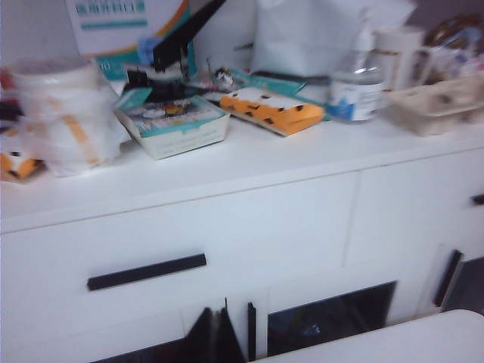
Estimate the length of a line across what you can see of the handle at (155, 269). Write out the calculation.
Real size ≈ 14.9 cm
Edge pixels: (87, 285), (205, 259)
Size in the image = √((205 − 87)² + (285 − 259)²) = 121 px
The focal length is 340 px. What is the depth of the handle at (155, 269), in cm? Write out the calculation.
Distance from the camera = focal length × real size ÷ size in the image = 340 × 14.9 ÷ 121 = 41.9 cm
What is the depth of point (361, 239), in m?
0.555
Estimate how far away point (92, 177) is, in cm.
43.4
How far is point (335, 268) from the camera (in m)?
0.575
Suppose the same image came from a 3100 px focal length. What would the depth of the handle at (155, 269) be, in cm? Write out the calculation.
Distance from the camera = focal length × real size ÷ size in the image = 3100 × 14.9 ÷ 121 = 381.7 cm
